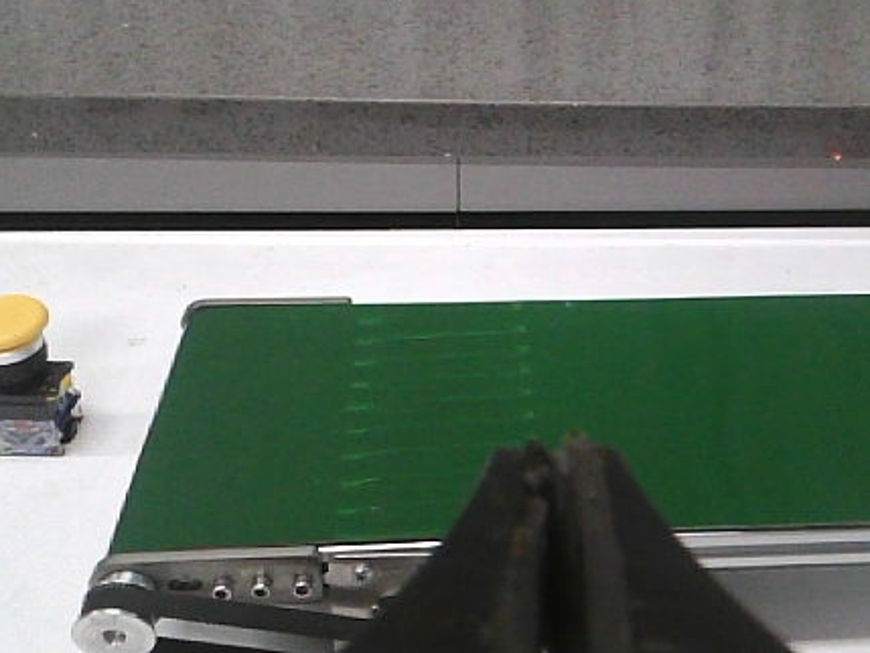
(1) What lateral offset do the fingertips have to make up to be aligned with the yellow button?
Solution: 24.5 cm to the left
